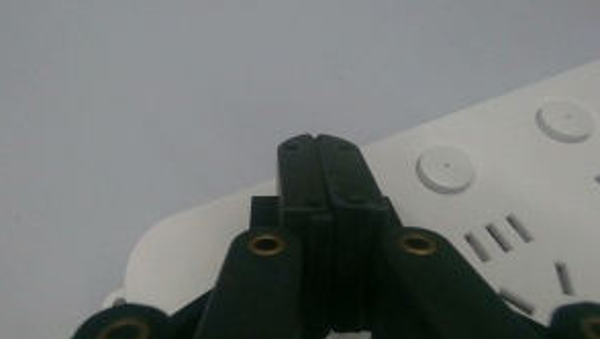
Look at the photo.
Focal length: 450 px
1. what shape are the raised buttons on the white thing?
round, like flat discs
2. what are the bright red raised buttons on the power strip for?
they're white, not red
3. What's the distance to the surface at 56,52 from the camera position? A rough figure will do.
Approx. 0.20 metres
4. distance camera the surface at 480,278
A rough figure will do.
Approx. 0.06 metres
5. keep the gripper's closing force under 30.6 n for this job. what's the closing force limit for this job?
the gripper's closing force has to stay under 30.6 n.
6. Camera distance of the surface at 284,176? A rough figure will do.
Approx. 0.08 metres
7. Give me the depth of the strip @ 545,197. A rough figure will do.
Approx. 0.12 metres
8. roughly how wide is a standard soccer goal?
a full-size soccer goal is about 7.32 meters wide between the posts.
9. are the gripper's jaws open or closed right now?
the gripper is closed, with its two fingers pressed together.
